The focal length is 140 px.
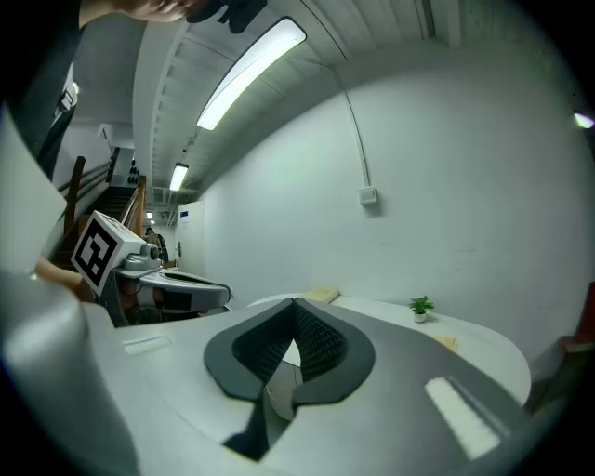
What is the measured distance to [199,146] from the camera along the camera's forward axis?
173.6 centimetres

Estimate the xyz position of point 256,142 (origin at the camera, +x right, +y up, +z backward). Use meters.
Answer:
(-0.480, 1.060, -1.420)

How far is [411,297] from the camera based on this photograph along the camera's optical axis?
0.57 metres

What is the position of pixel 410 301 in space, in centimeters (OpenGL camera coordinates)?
(57.8, -34.6, -56.5)

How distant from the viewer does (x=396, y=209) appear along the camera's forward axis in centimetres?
62.3

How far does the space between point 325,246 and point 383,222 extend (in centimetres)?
37.7

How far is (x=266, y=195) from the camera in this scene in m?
1.28

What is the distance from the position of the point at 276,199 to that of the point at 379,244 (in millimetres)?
875

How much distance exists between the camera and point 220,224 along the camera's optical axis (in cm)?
202.0

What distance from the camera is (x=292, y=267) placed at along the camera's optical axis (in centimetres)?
108.0

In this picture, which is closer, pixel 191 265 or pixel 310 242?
pixel 310 242

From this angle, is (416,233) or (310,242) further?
(310,242)

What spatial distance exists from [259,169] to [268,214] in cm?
51.2

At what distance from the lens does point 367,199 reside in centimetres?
67.7

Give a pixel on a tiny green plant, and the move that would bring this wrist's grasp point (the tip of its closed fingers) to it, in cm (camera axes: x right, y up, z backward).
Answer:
(420, 306), offset (49.8, -23.5, -31.0)

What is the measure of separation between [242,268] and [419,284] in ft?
5.45

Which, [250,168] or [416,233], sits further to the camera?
[250,168]

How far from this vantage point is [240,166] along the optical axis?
5.384ft
